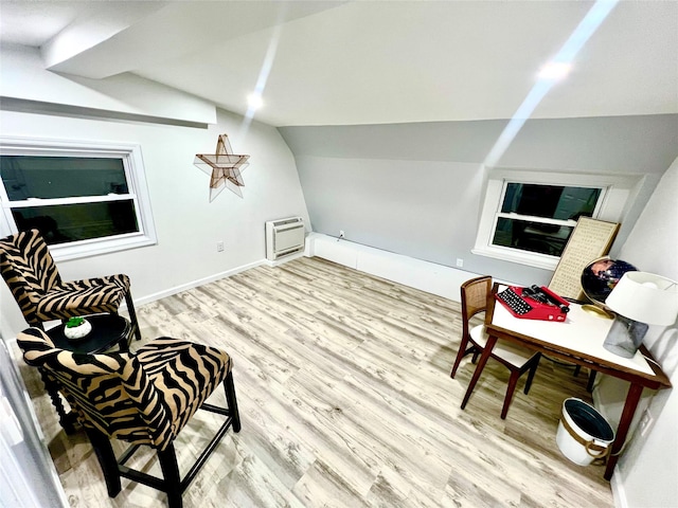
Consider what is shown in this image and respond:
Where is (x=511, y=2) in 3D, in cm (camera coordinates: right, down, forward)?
(59, -86, 91)

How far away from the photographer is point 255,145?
3.56 m

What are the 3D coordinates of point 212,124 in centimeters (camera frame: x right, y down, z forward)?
(-145, -148, 303)

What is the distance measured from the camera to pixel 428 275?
3.52 meters

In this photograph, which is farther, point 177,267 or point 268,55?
point 177,267

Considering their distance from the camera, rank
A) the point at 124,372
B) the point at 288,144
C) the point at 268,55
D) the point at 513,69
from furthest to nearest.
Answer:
1. the point at 288,144
2. the point at 268,55
3. the point at 513,69
4. the point at 124,372

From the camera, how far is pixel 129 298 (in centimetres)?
229

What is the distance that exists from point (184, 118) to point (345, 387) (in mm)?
2953

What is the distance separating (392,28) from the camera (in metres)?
1.15

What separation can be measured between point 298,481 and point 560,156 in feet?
9.62

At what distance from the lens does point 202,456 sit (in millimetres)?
1396

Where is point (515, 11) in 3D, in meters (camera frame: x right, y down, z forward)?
(0.63, -0.87, 0.94)

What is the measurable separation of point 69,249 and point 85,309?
0.90 m

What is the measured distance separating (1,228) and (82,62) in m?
1.42

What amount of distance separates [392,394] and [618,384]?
1.44 m

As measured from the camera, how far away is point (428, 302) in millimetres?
3318

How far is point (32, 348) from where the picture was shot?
3.10 feet

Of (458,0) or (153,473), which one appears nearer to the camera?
(458,0)

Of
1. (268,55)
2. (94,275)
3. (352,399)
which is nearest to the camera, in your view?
(268,55)

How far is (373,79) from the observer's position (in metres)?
1.65

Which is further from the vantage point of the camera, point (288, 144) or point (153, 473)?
point (288, 144)

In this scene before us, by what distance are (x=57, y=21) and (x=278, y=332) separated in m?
2.51

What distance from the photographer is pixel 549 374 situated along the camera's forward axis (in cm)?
220
